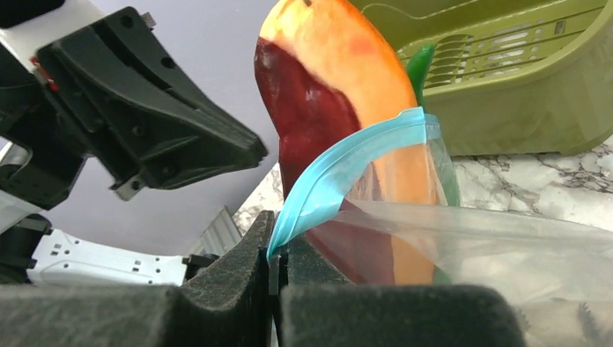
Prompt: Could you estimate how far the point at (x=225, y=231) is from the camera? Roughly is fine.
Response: Approximately 81 cm.

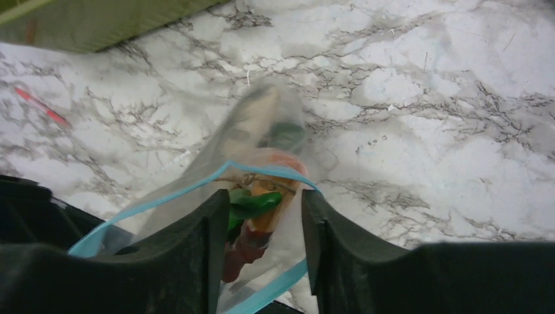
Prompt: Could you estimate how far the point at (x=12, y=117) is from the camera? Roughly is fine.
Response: Approximately 54 cm.

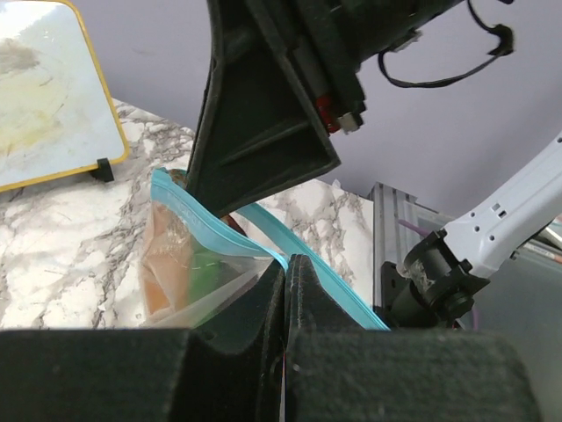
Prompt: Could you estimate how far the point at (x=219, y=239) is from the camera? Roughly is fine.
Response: Approximately 18 cm.

